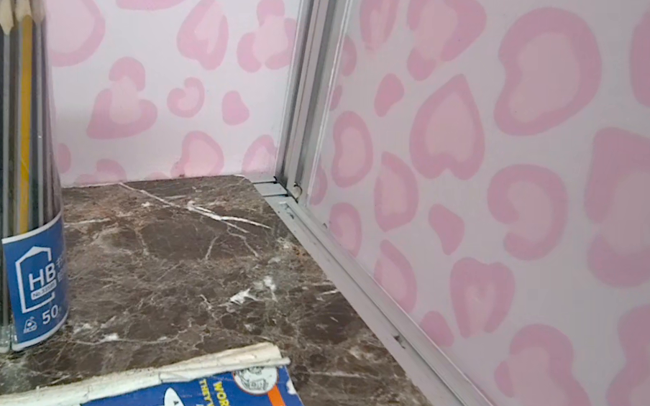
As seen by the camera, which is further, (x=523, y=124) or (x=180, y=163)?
(x=180, y=163)

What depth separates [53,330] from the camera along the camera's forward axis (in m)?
0.257

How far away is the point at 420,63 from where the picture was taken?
17.14 inches

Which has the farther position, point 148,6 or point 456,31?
point 148,6

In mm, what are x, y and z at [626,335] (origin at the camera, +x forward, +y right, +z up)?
(320, 162, -72)

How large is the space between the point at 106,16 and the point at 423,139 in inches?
11.57

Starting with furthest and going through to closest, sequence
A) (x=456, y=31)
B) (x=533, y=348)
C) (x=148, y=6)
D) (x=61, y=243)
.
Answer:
(x=148, y=6)
(x=456, y=31)
(x=533, y=348)
(x=61, y=243)

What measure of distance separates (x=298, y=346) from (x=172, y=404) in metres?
0.112

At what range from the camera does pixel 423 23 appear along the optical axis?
1.416ft

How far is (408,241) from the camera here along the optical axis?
0.456 meters

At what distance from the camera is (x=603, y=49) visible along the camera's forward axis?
0.326 meters

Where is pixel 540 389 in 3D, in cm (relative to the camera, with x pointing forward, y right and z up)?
(36.2, 13.6, -11.7)

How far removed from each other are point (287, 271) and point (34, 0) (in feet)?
0.814

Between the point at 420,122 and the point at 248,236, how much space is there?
0.545 feet

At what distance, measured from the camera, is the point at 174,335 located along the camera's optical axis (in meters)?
0.287

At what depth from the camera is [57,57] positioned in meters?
0.404

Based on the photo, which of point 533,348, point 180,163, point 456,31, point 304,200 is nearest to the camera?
point 533,348

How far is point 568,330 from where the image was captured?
346mm

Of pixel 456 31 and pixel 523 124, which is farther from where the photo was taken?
pixel 456 31

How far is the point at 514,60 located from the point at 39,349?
349mm

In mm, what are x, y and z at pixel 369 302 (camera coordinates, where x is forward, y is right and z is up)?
(385, 30, -72)

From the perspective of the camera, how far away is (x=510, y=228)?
376 mm

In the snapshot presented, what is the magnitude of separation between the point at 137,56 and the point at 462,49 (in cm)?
27.7
